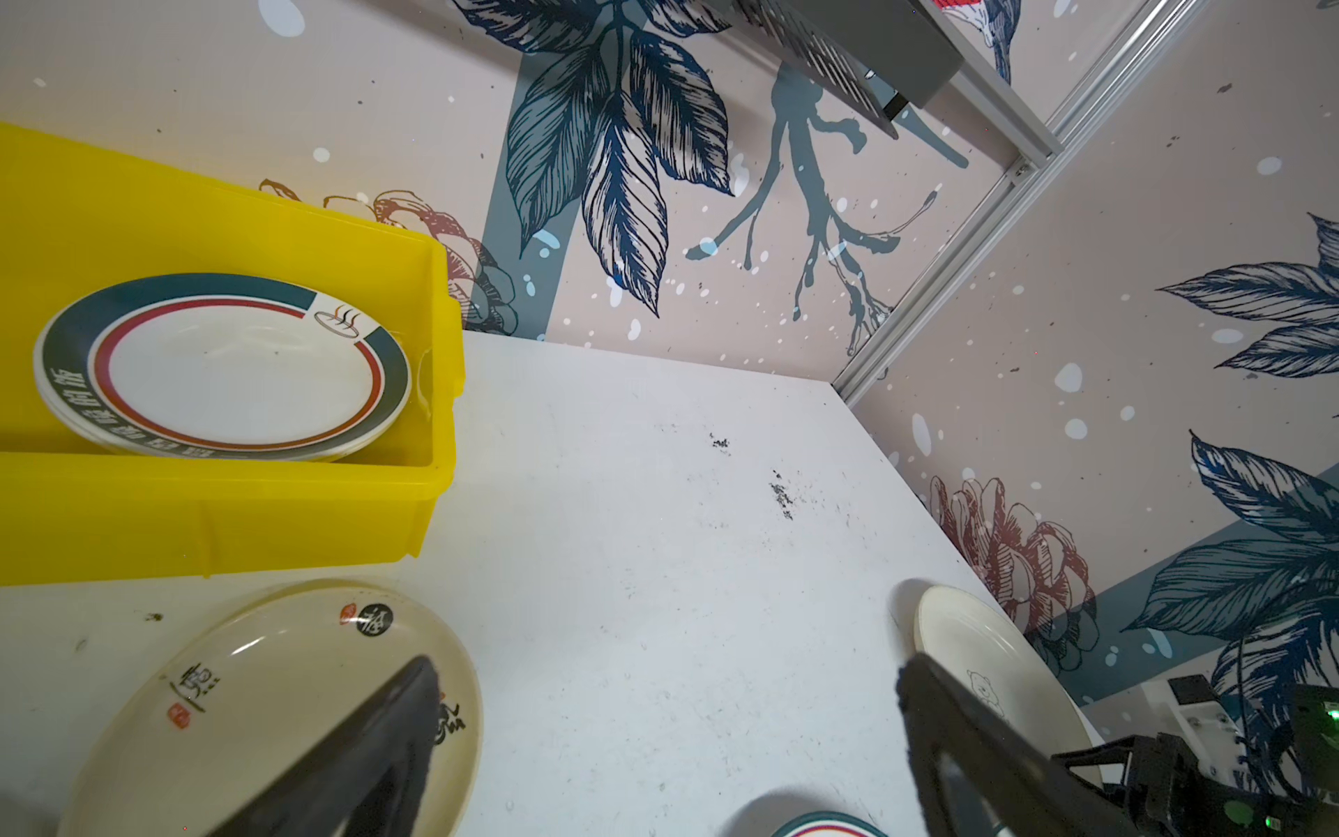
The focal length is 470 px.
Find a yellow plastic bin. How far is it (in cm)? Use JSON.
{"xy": [356, 259], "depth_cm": 37.3}
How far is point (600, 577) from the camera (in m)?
0.368
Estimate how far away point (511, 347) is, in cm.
50.6
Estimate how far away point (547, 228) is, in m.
0.478
